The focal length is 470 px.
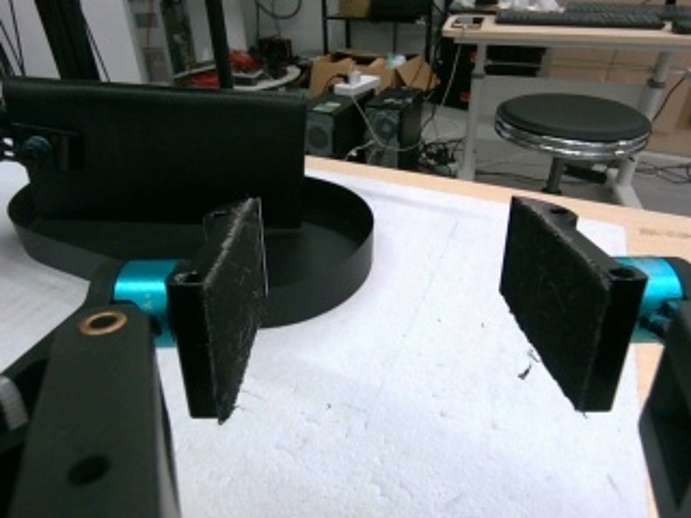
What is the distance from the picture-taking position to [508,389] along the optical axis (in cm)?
23.9

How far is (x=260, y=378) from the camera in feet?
0.814

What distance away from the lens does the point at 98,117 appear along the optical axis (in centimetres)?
31.1

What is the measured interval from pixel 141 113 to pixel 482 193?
314mm

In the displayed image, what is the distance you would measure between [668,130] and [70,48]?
2.451 m

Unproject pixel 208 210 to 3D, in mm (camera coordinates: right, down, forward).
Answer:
(-99, -35, 340)

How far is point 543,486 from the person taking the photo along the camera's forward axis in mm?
196

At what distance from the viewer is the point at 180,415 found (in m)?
0.229

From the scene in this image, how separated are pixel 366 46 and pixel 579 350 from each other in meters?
3.468

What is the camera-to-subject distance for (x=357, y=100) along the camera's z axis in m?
1.771

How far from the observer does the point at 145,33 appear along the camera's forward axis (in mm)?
2690

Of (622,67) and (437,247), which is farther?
(622,67)

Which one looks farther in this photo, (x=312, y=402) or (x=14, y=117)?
(x=14, y=117)

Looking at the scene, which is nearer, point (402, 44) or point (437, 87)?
point (437, 87)

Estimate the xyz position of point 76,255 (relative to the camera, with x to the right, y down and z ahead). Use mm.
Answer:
(-177, -2, 309)

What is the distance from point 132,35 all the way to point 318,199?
7.617 ft

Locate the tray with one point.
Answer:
[322,264]

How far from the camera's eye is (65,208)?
33.7 centimetres
